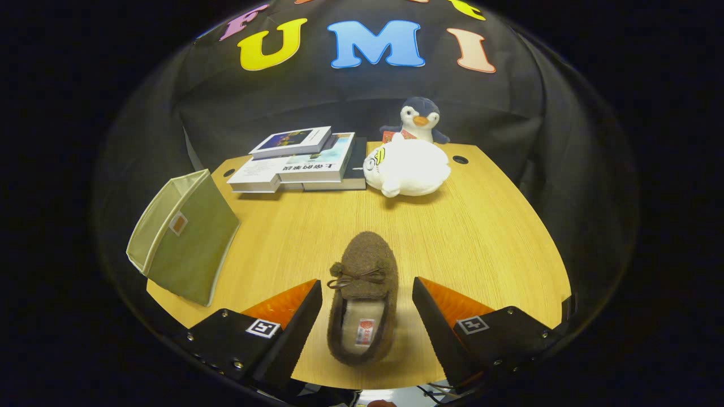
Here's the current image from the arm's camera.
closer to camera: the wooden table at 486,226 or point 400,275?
point 400,275
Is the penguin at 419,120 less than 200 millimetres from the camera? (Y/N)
N
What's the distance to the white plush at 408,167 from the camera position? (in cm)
35.5
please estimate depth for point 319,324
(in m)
0.221
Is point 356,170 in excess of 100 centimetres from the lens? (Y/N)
N
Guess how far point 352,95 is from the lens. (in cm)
57.4
